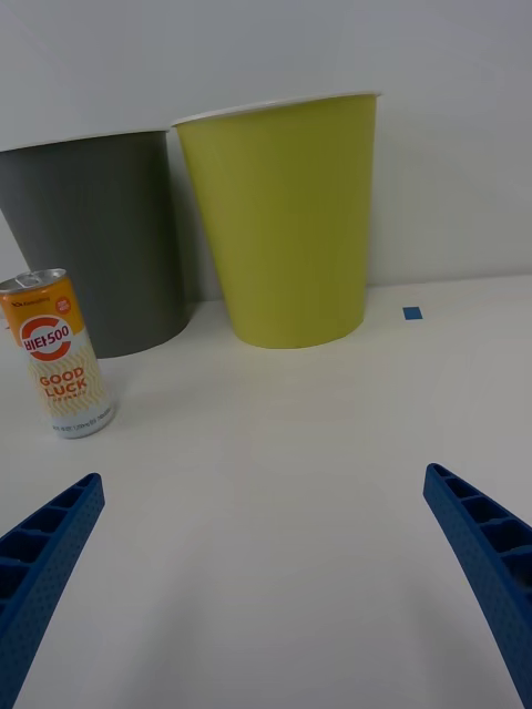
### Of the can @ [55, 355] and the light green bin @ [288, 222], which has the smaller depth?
The can

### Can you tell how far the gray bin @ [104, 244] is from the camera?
0.444 metres

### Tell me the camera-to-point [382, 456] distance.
0.298 metres

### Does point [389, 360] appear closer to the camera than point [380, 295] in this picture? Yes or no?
Yes

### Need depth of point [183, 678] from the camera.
0.189 metres

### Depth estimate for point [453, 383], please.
0.365 metres

